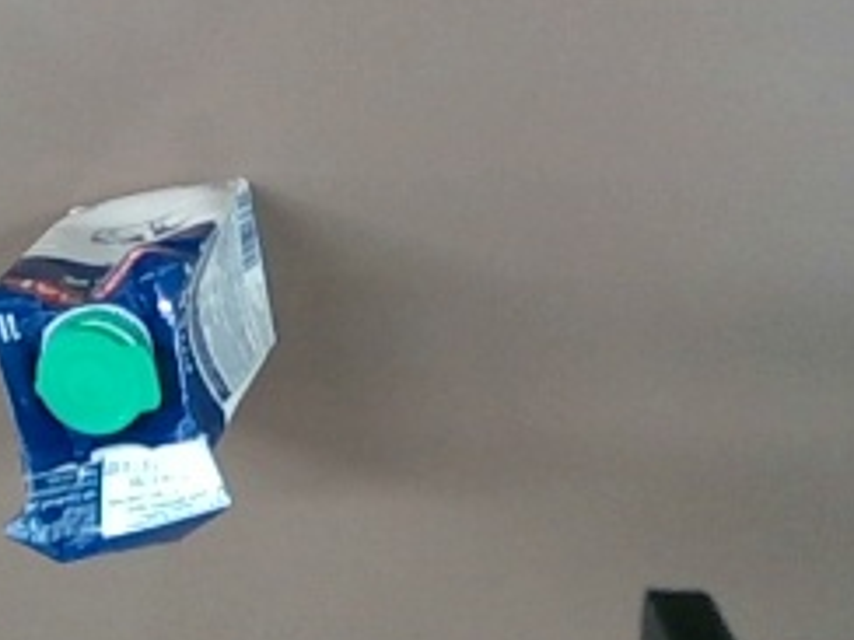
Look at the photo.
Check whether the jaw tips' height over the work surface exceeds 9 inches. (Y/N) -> Y.
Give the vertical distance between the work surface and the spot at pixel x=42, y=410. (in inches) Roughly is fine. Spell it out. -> Eight inches.
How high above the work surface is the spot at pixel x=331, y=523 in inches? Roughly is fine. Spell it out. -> Zero inches.
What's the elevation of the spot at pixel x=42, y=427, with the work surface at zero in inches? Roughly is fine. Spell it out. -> Eight inches.
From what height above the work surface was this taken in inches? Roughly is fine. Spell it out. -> Twenty-two inches.
